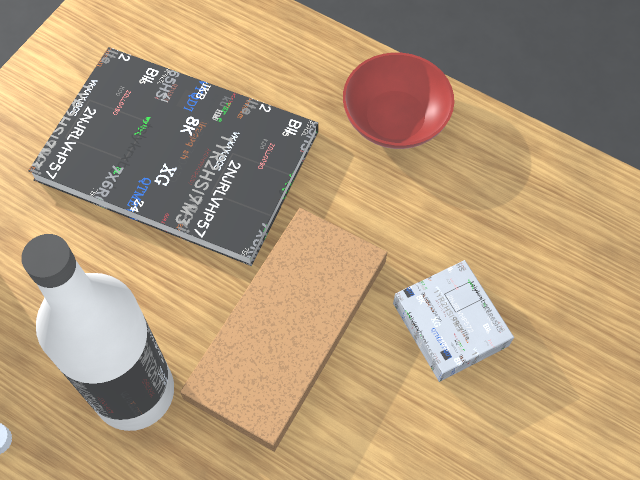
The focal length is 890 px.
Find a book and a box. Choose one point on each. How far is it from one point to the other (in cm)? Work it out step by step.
Book: pixel (177, 154), depth: about 91.8 cm
Box: pixel (284, 328), depth: about 82.9 cm
Gap across the image: about 20.4 cm
Depth gap = 91.8 - 82.9 = 8.9 cm
Distance = sqrt(gap across the image^2 + depth gap^2) = sqrt(20.4^2 + 8.9^2) = 22.3 cm
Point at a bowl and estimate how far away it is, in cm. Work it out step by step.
Pixel: (398, 100)
Opposite edges: (343, 101), (453, 101)
Apparent span = 453 - 343 = 110 px
Actual span: about 11.5 cm
Distance = focal length * actual span / apparent span = 890 * 11.5 / 110 = 93.0 cm
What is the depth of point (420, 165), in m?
0.937
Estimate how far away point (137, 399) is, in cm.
74.3
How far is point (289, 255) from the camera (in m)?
0.861
